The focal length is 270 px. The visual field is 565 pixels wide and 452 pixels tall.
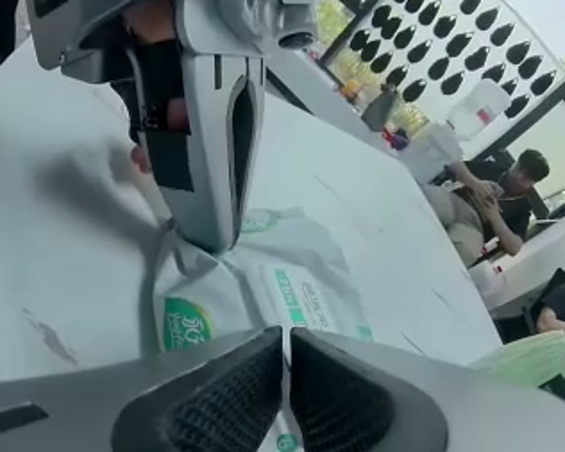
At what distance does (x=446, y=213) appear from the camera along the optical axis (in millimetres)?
1472

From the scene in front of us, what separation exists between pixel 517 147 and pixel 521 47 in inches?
34.15

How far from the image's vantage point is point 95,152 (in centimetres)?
14.6

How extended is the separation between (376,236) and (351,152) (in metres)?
0.173

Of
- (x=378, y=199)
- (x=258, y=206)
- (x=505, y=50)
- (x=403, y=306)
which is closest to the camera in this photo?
(x=258, y=206)

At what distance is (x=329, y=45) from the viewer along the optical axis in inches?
89.36

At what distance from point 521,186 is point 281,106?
1748 mm

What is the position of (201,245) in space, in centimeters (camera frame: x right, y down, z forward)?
(-4.5, 1.1, 14.6)

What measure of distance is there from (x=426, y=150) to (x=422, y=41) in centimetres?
107.2

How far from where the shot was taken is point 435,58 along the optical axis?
1863 millimetres

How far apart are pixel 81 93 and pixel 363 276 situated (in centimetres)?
29.5

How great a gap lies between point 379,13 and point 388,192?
246.0 centimetres

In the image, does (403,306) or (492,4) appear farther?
(492,4)

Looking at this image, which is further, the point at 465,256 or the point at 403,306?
the point at 465,256

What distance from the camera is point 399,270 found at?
0.319 metres

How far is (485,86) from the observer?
141.3 cm

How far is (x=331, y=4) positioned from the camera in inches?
81.78

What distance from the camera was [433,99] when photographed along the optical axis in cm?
202.9

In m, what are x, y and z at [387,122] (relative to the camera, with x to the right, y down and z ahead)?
(0.998, -0.979, 2.330)

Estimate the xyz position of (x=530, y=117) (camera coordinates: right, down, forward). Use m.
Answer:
(2.105, -0.878, 1.654)

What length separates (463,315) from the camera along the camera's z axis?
36.8cm

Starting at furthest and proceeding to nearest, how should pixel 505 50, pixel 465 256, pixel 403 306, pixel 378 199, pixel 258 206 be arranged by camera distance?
pixel 505 50
pixel 465 256
pixel 378 199
pixel 403 306
pixel 258 206

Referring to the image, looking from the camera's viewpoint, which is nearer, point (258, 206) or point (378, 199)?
point (258, 206)
